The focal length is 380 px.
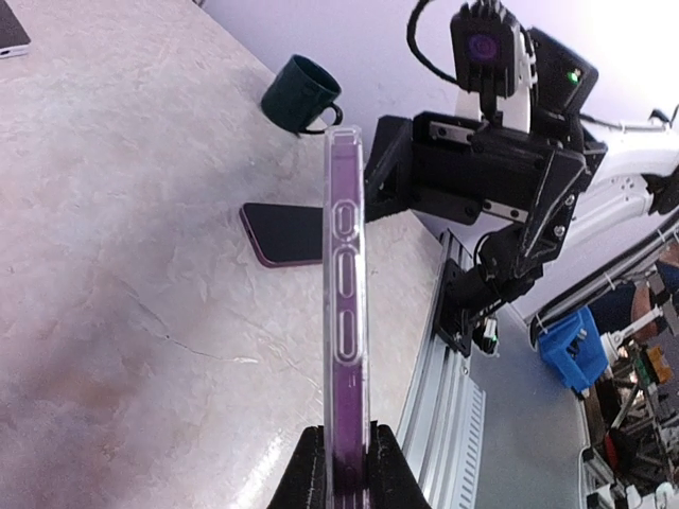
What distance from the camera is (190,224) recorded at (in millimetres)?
296

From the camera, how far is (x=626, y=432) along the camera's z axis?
2427 millimetres

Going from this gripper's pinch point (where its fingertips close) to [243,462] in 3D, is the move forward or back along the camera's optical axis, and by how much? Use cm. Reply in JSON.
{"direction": "forward", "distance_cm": 11.4}

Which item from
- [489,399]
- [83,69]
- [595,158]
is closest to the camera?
[595,158]

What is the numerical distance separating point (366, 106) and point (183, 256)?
1.675ft

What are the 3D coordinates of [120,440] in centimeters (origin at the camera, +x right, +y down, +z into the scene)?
(-12.3, 10.3, 16.6)

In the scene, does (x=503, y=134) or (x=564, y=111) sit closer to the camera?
(x=503, y=134)

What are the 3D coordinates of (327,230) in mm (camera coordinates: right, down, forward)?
(-3, -6, 92)

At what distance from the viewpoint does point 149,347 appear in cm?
21.3

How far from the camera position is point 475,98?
208 mm

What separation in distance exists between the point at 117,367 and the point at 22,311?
68 mm

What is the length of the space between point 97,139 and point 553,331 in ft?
2.734

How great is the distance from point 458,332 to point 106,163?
0.445 metres

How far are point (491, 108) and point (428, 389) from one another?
29.4cm

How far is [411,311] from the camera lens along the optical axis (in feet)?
1.486

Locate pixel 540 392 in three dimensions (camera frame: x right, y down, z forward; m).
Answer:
(0.366, 0.252, 0.590)

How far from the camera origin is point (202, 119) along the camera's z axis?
1.284 ft

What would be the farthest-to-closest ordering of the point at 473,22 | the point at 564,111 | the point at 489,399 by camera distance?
the point at 489,399 > the point at 564,111 > the point at 473,22

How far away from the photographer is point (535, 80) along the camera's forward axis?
19.0cm

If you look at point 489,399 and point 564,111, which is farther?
point 489,399

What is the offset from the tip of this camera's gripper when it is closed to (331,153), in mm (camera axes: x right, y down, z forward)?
(-4, -79, 7)

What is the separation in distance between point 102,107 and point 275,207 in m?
0.206

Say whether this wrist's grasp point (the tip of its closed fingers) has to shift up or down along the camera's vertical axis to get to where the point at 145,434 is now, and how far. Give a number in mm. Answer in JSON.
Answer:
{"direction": "down", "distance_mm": 52}

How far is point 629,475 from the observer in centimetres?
201.4

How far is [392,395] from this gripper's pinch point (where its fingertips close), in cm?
26.3

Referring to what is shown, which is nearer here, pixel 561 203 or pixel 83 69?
pixel 561 203

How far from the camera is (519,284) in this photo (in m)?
0.462
